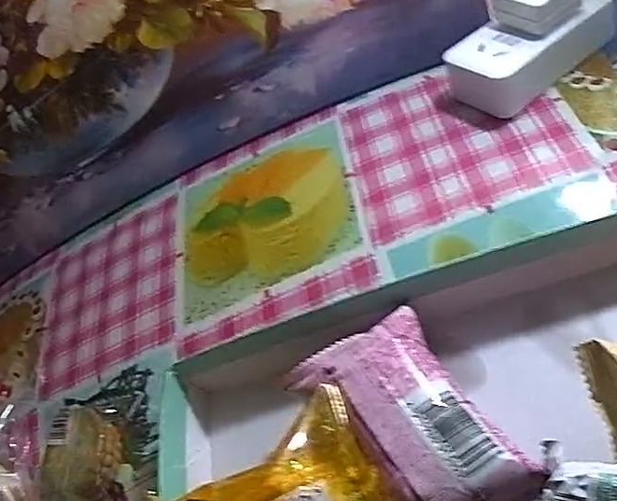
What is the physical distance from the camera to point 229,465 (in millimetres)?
259

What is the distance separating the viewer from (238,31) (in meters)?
0.355

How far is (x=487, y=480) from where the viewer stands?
172 mm

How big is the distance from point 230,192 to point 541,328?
0.735 ft

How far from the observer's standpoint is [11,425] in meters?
0.328

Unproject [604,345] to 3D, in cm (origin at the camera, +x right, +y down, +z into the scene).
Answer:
(9.9, 3.1, 17.2)

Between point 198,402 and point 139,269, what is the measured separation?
12.9cm

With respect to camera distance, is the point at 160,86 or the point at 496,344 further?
the point at 160,86

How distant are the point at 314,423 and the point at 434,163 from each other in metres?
0.171

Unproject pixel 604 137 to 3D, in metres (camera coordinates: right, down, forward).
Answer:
(0.153, -0.065, 0.273)

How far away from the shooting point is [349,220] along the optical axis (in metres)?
0.313

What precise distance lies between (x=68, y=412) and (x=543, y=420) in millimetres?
258

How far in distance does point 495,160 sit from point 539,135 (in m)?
0.030

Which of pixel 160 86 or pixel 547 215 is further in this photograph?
pixel 160 86

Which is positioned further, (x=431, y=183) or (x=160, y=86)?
(x=160, y=86)

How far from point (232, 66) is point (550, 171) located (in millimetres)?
215

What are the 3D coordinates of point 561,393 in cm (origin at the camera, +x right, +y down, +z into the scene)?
(10.0, 5.7, 20.8)

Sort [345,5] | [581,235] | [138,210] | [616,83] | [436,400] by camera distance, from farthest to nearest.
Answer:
[138,210] → [345,5] → [616,83] → [581,235] → [436,400]

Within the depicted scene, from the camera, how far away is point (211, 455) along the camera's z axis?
267mm

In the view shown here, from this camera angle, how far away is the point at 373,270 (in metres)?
0.286

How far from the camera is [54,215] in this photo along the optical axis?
431 millimetres

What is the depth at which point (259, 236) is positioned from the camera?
0.338 metres

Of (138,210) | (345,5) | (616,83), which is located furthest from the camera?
(138,210)
